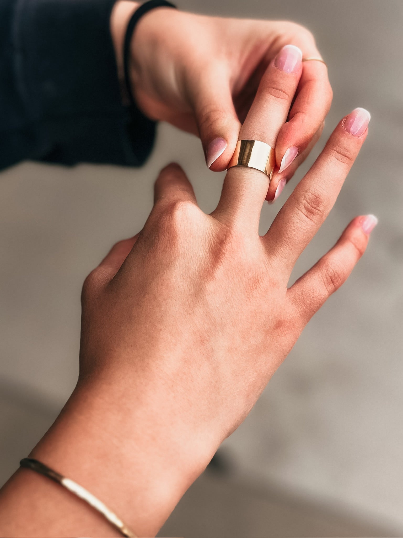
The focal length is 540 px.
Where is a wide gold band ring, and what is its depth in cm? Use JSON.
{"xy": [254, 156], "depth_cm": 25.4}
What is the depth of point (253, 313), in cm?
24.4
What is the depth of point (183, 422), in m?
0.220
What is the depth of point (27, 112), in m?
0.346
